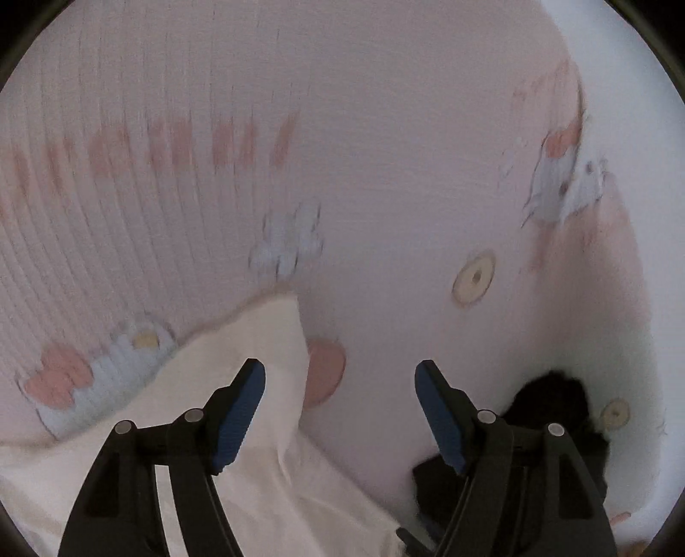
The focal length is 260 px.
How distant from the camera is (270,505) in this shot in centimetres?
18.9

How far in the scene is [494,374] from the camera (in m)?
0.31

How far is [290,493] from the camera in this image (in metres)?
0.20

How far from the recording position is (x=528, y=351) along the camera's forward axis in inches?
12.27
